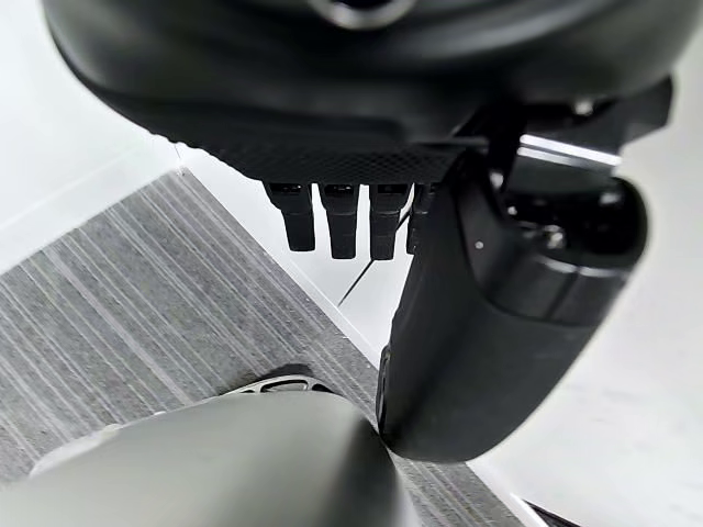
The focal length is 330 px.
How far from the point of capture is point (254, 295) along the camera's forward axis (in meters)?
0.605

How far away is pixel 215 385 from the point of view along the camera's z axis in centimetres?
55.5

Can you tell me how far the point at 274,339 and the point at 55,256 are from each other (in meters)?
0.389

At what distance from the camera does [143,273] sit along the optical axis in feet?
1.879

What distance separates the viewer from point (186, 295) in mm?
580

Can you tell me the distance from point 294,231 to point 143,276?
556 millimetres

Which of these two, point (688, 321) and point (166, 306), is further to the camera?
point (166, 306)

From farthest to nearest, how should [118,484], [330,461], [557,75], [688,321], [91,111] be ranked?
[91,111] → [688,321] → [118,484] → [330,461] → [557,75]

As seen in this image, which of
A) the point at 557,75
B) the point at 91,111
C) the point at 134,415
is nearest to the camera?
the point at 557,75

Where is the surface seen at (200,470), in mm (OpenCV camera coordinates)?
(-56, 64, 110)

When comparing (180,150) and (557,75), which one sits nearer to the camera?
(557,75)

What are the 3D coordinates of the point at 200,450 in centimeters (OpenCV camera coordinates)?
(-5.3, 5.5, 10.4)

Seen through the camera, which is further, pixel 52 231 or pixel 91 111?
pixel 52 231

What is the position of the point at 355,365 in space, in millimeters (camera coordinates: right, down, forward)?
(-22, 160, 613)

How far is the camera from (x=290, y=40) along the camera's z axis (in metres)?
0.037

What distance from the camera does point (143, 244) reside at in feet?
1.921

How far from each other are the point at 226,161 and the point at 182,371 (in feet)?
1.903

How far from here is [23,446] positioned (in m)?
0.476

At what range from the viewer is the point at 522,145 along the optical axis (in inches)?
1.58

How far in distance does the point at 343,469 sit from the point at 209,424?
1.84 inches

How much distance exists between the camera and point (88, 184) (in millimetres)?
518

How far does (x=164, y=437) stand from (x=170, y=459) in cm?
1.2
